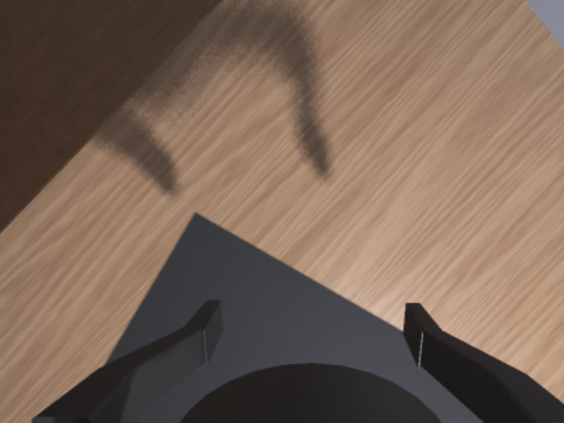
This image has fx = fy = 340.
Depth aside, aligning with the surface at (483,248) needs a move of 10.3 centimeters right and 0.4 centimeters up.
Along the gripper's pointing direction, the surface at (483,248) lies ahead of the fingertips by 7.6 centimeters.
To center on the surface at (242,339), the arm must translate left.
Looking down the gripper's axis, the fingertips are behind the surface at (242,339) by 4.9 centimeters.
